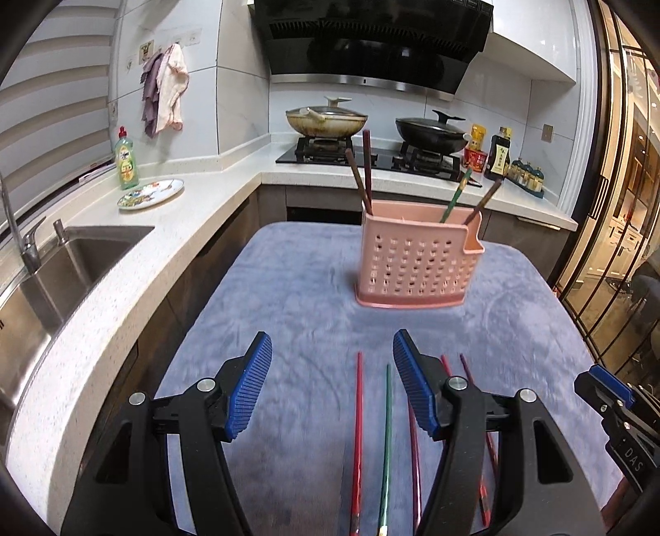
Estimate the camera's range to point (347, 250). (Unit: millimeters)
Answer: 504mm
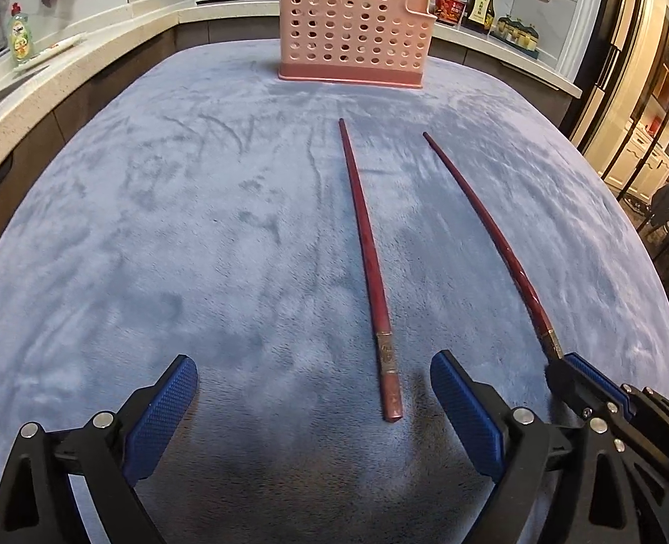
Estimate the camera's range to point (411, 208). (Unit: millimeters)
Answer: 191mm
